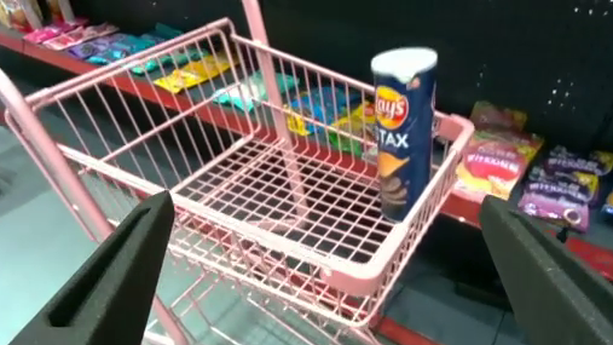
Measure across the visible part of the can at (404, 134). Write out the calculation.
Real size ~ 6.5 cm
Edge pixels: (376, 134), (433, 134)
Size in the image = 433 - 376 = 57 px
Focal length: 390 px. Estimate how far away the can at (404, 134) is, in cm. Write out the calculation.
Depth = focal length * real size / size in the image = 390 * 6.5 / 57 = 44.5 cm
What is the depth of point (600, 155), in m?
0.770
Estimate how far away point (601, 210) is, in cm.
67.7
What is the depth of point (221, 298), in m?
1.162
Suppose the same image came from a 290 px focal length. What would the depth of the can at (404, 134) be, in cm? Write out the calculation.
Depth = focal length * real size / size in the image = 290 * 6.5 / 57 = 33.1 cm
